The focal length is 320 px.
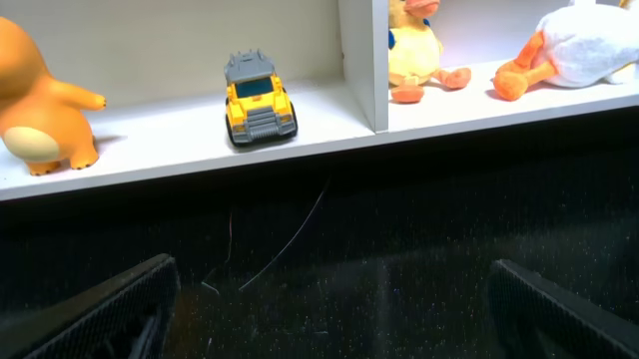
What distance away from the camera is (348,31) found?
358 mm

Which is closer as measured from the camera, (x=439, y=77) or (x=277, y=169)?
(x=439, y=77)

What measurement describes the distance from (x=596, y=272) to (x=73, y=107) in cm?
47.8

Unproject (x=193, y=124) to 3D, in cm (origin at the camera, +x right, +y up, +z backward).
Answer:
(-13.5, 6.4, -36.6)

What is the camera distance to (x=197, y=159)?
0.294 metres

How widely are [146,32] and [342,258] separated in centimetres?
36.5

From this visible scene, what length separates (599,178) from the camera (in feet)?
1.211

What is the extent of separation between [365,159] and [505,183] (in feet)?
0.575

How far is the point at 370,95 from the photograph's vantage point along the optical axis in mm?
300

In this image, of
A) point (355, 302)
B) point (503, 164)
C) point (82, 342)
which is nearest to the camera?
point (82, 342)

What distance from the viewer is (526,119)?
29.4 centimetres

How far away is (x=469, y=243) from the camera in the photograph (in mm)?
308

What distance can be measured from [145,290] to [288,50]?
401mm

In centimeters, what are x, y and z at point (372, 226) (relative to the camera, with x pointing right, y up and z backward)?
(6.4, -4.9, -34.4)

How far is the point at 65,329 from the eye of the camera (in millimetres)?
62

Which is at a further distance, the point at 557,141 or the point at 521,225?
the point at 557,141

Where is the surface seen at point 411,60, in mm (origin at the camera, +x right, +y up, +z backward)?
(105, 126, -339)

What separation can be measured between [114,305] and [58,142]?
289mm

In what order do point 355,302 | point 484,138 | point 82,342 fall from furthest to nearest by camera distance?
1. point 484,138
2. point 355,302
3. point 82,342

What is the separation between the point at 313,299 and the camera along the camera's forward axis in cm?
27.5

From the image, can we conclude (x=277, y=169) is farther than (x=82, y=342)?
Yes

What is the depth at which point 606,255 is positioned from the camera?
11.02 inches

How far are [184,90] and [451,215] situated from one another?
381 mm
